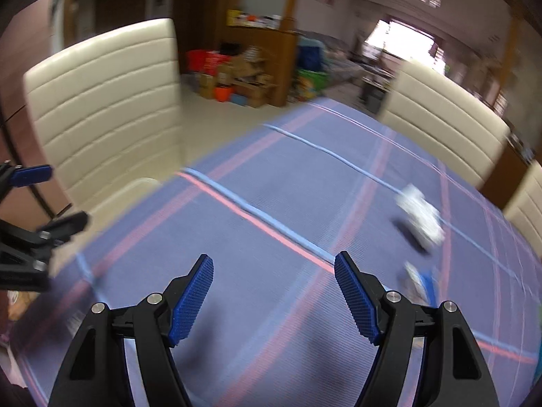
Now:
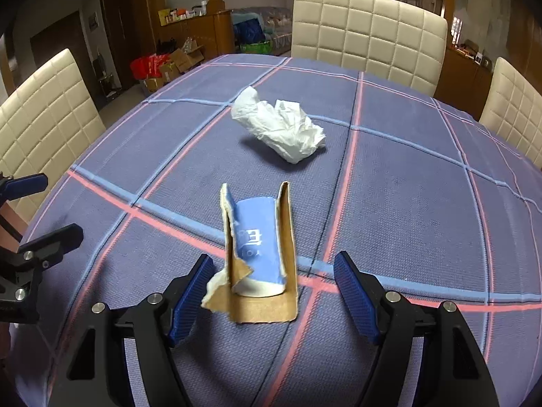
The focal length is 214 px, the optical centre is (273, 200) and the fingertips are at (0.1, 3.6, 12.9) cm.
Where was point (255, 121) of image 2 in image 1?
[420, 218]
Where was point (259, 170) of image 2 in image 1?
[410, 251]
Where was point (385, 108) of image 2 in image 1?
[459, 206]
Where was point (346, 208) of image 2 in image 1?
[447, 284]
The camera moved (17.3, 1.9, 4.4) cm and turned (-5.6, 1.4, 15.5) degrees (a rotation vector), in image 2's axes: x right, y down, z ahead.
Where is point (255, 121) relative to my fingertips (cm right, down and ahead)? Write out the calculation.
Same point in image 1: (420, 218)
Lens distortion: too large to triangulate
Depth: about 16.0 cm
Right of the camera: about -1.4 cm
Down from the camera: about -6.3 cm
Offset = (right, down, depth) - fingertips = (-1.4, -6.3, 16.0) - (0.1, 3.6, 12.9) = (-1.5, -9.9, 3.1) cm
Is that point where the fingertips would close? no
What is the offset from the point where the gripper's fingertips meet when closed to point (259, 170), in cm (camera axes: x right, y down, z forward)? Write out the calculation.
Same point in image 1: (410, 251)
Lens distortion: too large to triangulate
Depth: about 17.4 cm
Right of the camera = (x - centre x) * depth / focal length = (259 - 273) * 17.4 / 214 = -1.1 cm
Down from the camera = (y - centre y) * depth / focal length = (170 - 200) * 17.4 / 214 = -2.4 cm
Offset = (right, down, depth) - fingertips = (-1.1, -2.4, 17.4) - (0.1, 3.6, 12.9) = (-1.2, -6.0, 4.5) cm
Is that point where the fingertips would close? no
